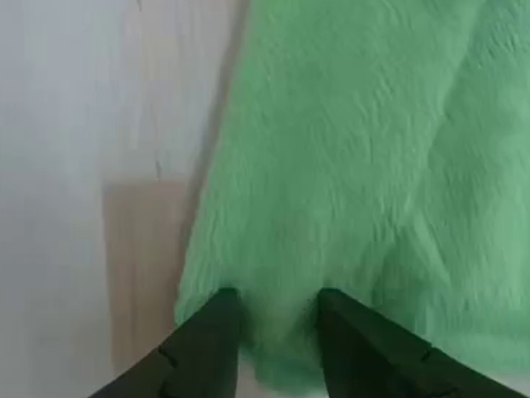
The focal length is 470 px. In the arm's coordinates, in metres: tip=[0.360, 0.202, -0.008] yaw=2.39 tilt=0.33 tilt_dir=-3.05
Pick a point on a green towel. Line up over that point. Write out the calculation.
Green towel: pixel (450, 176)
Where the gripper would land: (277, 305)
Offset right in the image ≈ 0.039 m
Offset up in the image ≈ 0.030 m
Image right, in the arm's axes = (cos(yaw), sin(yaw)) = (cos(2.39), sin(2.39)) = (-0.731, 0.683)
Image up, in the arm's axes = (-sin(yaw), cos(yaw)) = (-0.683, -0.731)
Move = offset right × image right + offset up × image up = 0.039 × (-0.731, 0.683) + 0.030 × (-0.683, -0.731) = (-0.049, 0.005) m
Target = tip + move = (0.360, 0.202) + (-0.049, 0.005) = (0.311, 0.207) m
Distance to move = √((-0.049)² + 0.005²) = 0.049 m
Already lined up (within 0.02 m)? 0.049 ≥ 0.02, so no
